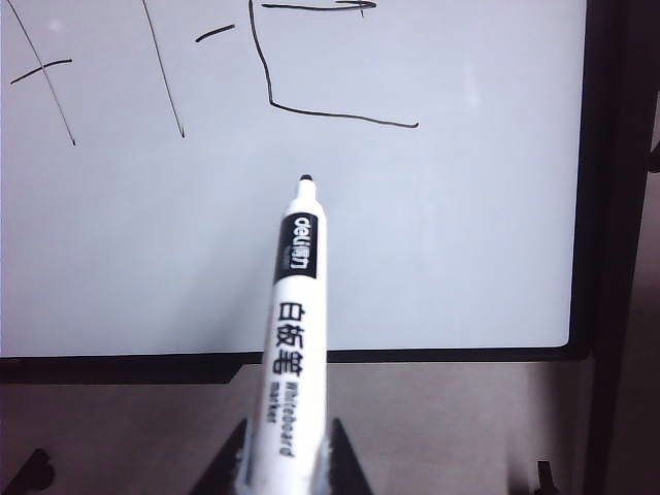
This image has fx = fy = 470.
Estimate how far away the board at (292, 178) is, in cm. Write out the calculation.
Real size ≈ 45.7 cm
Edges: (7, 178), (576, 178)
Apparent size = 576 − 7 = 569 px
Depth = focal length × real size / apparent size = 470 × 45.7 / 569 = 37.7 cm
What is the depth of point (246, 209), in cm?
38.3
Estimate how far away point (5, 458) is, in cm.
102.0
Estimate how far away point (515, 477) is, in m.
1.01
